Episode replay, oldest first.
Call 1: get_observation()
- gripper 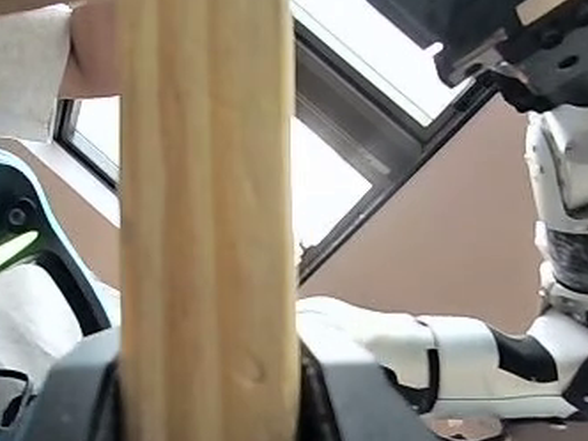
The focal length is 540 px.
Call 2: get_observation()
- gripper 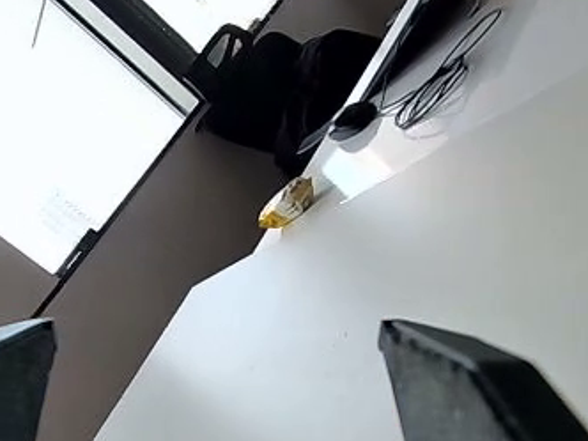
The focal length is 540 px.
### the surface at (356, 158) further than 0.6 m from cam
Yes.

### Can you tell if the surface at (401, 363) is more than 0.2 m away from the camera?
No.

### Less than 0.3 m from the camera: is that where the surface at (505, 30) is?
No.

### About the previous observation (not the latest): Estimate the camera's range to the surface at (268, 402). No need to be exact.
0.07 m.

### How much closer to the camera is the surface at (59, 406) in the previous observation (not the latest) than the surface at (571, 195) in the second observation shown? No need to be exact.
0.32 m.

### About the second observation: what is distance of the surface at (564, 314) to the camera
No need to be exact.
0.31 m.

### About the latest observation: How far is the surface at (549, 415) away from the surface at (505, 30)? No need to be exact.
0.72 m.

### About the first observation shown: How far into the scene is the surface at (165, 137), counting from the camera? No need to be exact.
0.08 m.

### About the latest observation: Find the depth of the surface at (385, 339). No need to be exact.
0.10 m.

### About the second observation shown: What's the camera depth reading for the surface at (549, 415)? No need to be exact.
0.07 m.

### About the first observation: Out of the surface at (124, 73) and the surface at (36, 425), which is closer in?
The surface at (36, 425).

